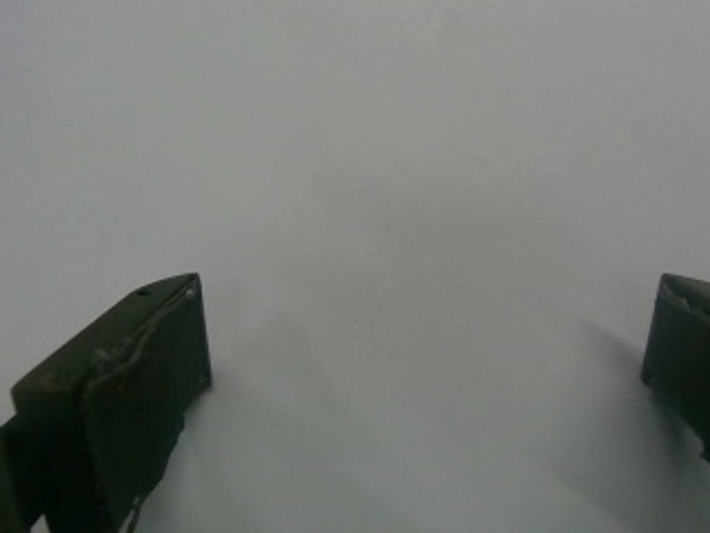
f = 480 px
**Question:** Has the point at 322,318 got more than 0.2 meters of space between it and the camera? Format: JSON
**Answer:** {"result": false}

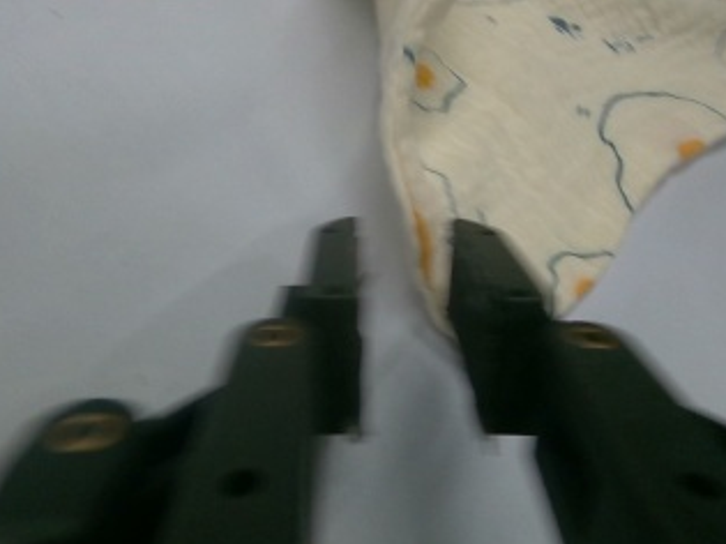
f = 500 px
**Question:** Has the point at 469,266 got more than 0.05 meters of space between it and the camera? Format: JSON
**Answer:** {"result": true}

